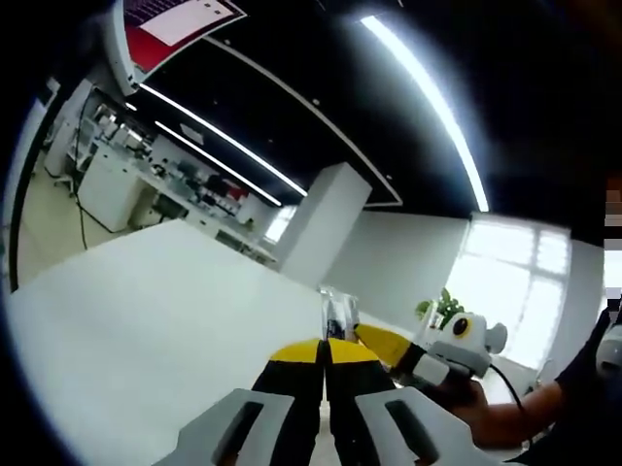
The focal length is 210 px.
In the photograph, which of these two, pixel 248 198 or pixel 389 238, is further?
pixel 248 198

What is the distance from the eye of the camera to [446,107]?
1226 mm

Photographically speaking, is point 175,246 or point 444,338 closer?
point 444,338

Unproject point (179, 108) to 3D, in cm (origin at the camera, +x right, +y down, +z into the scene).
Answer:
(-332.9, -324.1, 315.6)

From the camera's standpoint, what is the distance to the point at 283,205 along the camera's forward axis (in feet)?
17.900

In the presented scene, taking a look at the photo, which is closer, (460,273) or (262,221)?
(460,273)

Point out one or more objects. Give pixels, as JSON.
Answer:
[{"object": "small clear upright bottle", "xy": [337, 313]}]

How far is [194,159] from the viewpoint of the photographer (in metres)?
4.520

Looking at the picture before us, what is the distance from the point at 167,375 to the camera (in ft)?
0.297

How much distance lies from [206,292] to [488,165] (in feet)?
9.296

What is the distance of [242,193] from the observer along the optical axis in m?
4.976

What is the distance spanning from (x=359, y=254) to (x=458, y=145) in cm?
273.1

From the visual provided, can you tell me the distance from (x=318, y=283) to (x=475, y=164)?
270.9 cm

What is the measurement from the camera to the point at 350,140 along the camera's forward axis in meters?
2.609

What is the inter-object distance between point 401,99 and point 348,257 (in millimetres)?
3030

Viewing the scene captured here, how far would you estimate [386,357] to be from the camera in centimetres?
14.9

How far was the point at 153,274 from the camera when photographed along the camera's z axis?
0.675 feet

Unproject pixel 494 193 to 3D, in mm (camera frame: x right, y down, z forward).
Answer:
(2381, -720, 2022)
